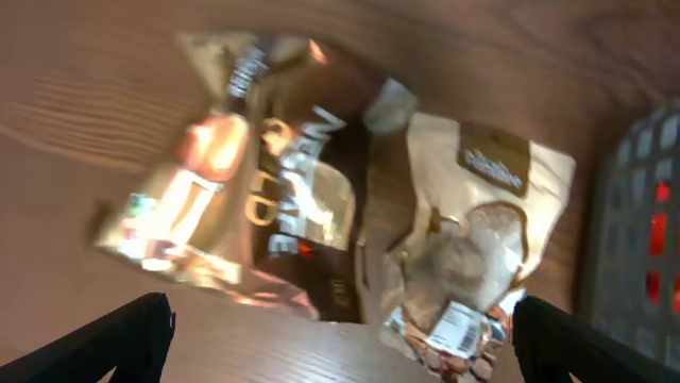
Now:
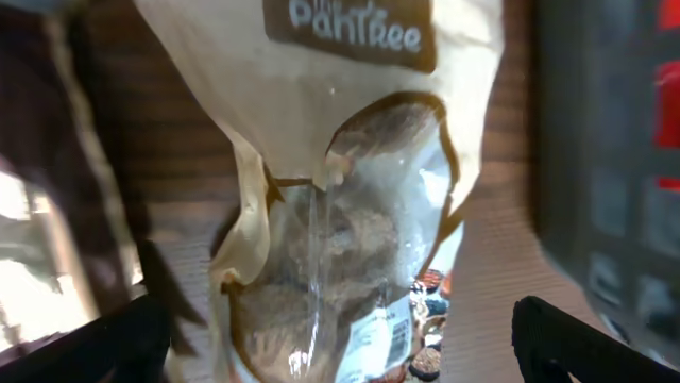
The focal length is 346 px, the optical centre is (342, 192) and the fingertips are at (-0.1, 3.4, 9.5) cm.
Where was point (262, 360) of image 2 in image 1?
[409, 295]
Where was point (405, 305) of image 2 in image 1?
[479, 318]
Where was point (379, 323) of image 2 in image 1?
[463, 317]
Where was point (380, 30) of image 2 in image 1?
[503, 175]
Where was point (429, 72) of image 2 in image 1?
[522, 199]
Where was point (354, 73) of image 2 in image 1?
[486, 187]
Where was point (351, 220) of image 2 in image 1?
[464, 256]
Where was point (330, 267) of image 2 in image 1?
[448, 275]
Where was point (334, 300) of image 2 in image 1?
[446, 289]
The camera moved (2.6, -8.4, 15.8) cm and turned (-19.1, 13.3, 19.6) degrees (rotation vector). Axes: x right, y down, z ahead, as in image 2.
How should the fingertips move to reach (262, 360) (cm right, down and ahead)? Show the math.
Same point in image 1: (409, 295)
Lens distortion: small
With the camera's turn undone = (409, 295) rotated by (19.1, -13.3, -19.6) degrees = (338, 164)
Disparity in y = 164 - 360 = -196 px
Pixels from centre = 164 - 192 = -28 px
Depth = (focal length * move down - pixels from centre * move ahead) / disparity = (346 * (-8.4) - (-28) * 15.8) / (-196) = (-2906.4 - (-442.4)) / (-196) = -2464 / (-196) = 12.6 cm
Right of the camera = (x - centre x) * depth / focal length = (262 - 342) * 12.6 / 346 = -2.9 cm
Down from the camera = (y - centre y) * depth / focal length = (360 - 192) * 12.6 / 346 = 6.1 cm
From the fingertips = (right, down, depth) - fingertips = (-2.9, 6.1, 12.6) - (-0.1, 3.4, 9.5) = (-2.8, 2.7, 3.1) cm
Between the fingers? no
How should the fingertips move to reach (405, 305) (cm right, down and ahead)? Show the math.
Same point in image 1: (479, 318)
Lens distortion: small
With the camera's turn undone = (479, 318) rotated by (19.1, -13.3, -19.6) degrees = (401, 161)
Disparity in y = 161 - 305 = -144 px
Pixels from centre = 161 - 192 = -31 px
Depth = (focal length * move down - pixels from centre * move ahead) / disparity = (346 * (-8.4) - (-31) * 15.8) / (-144) = (-2906.4 - (-489.8)) / (-144) = -2416.6 / (-144) = 16.8 cm
Right of the camera = (x - centre x) * depth / focal length = (405 - 342) * 16.8 / 346 = 3.1 cm
Down from the camera = (y - centre y) * depth / focal length = (305 - 192) * 16.8 / 346 = 5.5 cm
From the fingertips = (right, down, depth) - fingertips = (3.1, 5.5, 16.8) - (-0.1, 3.4, 9.5) = (3.2, 2.1, 7.3) cm
Between the fingers? no
